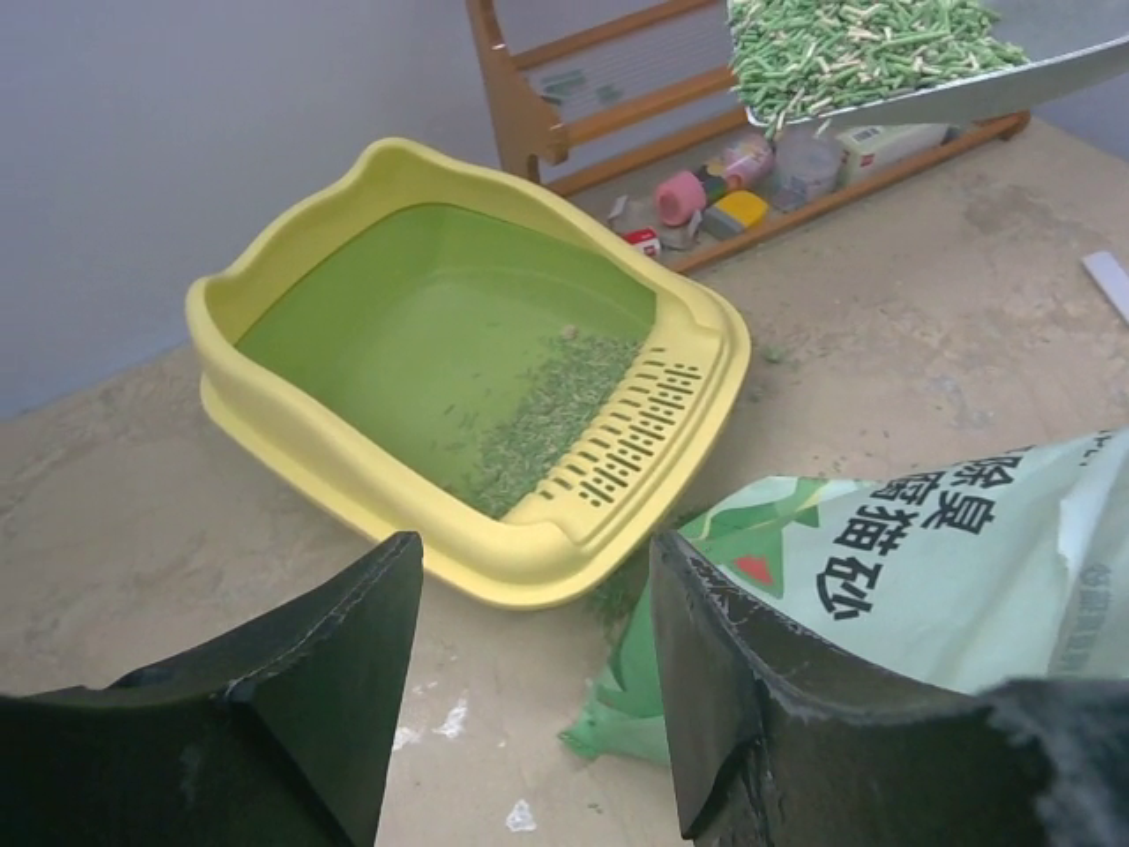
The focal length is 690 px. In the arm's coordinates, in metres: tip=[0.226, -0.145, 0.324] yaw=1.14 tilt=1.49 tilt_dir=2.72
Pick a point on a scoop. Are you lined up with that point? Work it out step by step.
Scoop: pixel (1061, 34)
Going straight down, the gripper lands at: (622, 798)
Offset right in the image ≈ 0.150 m
Offset up in the image ≈ 0.132 m
Image right, in the arm's axes = (cos(yaw), sin(yaw)) = (cos(1.14), sin(1.14)) = (0.418, 0.909)
Image up, in the arm's axes = (-sin(yaw), cos(yaw)) = (-0.909, 0.418)
Move = offset right × image right + offset up × image up = 0.150 × (0.418, 0.909) + 0.132 × (-0.909, 0.418) = (-0.057, 0.192) m
Goal = tip + move = (0.226, -0.145) + (-0.057, 0.192) = (0.169, 0.047) m
Length of the move = √((-0.057)² + 0.192²) = 0.200 m
Lined up (within 0.02 m)? 0.200 ≥ 0.02, so no
